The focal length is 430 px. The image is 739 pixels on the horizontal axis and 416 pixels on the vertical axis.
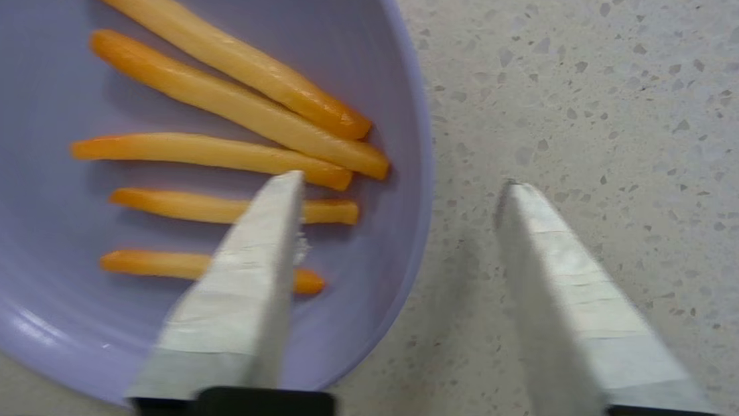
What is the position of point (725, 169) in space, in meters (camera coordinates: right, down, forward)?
(0.101, -0.011, 0.123)

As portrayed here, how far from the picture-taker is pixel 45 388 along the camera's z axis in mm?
208

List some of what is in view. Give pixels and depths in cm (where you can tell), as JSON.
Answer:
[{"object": "fries", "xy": [230, 108], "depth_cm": 13.9}, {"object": "plate", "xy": [397, 139]}]

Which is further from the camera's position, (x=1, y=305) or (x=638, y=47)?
(x=1, y=305)

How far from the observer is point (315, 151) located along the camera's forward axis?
138mm

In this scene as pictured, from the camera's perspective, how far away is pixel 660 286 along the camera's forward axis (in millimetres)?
140

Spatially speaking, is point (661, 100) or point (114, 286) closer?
point (661, 100)

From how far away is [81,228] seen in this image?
17.5cm

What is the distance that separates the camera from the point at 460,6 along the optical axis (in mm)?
117

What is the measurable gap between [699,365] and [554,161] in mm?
92

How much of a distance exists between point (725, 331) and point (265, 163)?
6.36 inches

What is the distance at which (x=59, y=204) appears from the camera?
0.17 meters

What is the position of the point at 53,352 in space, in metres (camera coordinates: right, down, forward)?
(-0.134, 0.061, 0.177)

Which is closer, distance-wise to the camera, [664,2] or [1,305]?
[664,2]

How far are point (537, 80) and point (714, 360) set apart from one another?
0.381 ft

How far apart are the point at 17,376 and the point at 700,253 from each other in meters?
0.29

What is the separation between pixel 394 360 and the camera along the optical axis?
0.551ft

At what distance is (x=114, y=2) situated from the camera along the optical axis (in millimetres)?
135
